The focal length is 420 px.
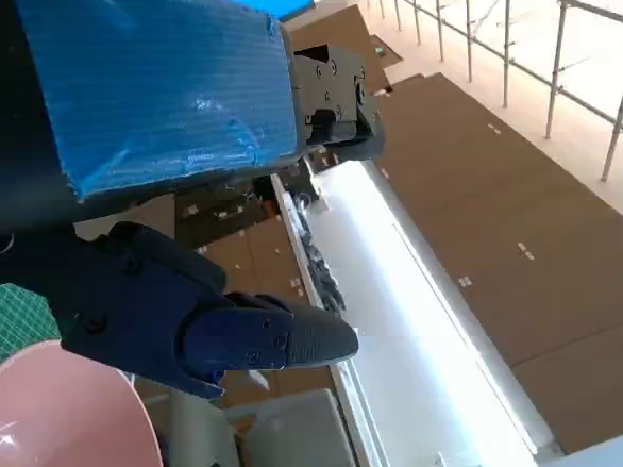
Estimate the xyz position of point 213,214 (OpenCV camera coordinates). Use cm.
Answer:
(-68.9, -13.4, 291.9)

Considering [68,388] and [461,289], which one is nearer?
[68,388]

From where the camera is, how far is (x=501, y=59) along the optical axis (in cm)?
353.3

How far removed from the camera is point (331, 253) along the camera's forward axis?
8.906 ft

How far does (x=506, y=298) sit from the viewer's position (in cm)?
190.6

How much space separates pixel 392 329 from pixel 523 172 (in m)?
1.165

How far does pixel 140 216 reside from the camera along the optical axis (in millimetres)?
2417

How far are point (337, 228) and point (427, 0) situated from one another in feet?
9.197

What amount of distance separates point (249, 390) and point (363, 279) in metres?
1.049

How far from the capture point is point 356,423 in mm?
1580

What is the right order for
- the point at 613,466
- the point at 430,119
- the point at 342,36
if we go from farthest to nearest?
the point at 342,36, the point at 430,119, the point at 613,466

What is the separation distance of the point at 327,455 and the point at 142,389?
2.724 feet

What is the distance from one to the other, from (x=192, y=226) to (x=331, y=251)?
974 millimetres

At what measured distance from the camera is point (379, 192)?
2.798 meters

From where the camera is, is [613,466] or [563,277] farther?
[563,277]

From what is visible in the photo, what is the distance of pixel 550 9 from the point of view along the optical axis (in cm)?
293.3

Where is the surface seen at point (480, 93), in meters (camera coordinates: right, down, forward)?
(1.404, -1.169, 3.488)

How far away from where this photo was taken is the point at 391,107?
10.578 feet

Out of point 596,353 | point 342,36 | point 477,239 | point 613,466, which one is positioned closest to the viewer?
point 613,466

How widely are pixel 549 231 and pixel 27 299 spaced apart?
221.3cm

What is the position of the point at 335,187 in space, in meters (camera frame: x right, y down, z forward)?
(0.182, -0.347, 3.183)

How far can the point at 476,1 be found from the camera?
3551mm
